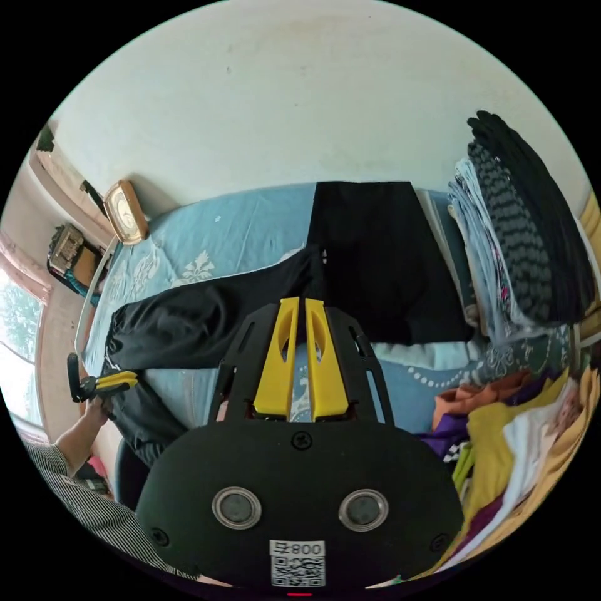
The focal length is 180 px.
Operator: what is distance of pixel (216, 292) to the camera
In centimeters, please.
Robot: approx. 38.3 cm
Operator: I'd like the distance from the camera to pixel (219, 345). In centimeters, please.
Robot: approx. 33.1 cm
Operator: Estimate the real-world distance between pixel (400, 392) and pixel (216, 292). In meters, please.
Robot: approx. 0.423 m
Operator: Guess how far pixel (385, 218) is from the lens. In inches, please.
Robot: approx. 10.7 in
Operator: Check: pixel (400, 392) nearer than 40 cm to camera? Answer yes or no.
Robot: yes
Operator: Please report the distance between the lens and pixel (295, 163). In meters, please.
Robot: approx. 0.410 m
